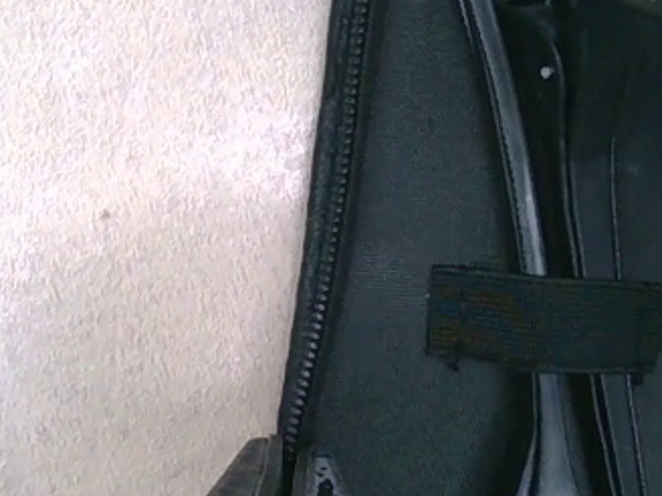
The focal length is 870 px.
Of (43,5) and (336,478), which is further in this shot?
(43,5)

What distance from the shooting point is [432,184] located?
158mm

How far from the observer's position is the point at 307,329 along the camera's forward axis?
154mm

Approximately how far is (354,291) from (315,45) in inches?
1.72

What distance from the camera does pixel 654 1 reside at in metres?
0.108

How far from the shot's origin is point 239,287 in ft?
0.502

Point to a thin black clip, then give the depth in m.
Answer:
(556, 476), 0.159 m

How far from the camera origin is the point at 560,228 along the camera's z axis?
16.0 cm

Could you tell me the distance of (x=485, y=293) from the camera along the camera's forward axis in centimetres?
15.8

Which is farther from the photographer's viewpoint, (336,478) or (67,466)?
(67,466)

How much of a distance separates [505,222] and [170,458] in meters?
0.074

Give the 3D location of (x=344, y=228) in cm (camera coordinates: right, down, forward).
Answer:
(0.2, -0.3, 15.5)

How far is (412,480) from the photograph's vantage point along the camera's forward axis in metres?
0.157

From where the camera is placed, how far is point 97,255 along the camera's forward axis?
150mm

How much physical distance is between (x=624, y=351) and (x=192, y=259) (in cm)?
8.2

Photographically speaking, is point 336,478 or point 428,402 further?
point 428,402

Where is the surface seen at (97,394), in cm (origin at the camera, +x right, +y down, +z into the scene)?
(-4.1, 2.6, 15.0)

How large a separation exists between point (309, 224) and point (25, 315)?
0.052 metres
